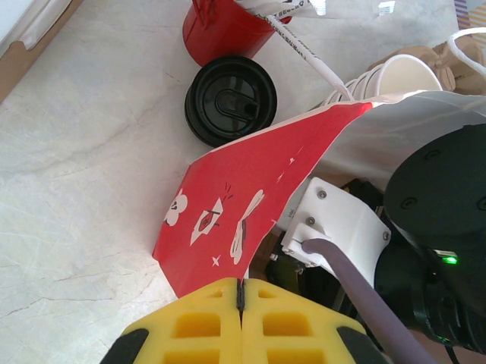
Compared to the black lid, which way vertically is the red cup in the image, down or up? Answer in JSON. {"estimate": "up"}
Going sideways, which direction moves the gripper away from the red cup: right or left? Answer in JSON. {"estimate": "right"}
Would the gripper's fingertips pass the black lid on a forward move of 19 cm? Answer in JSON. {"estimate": false}
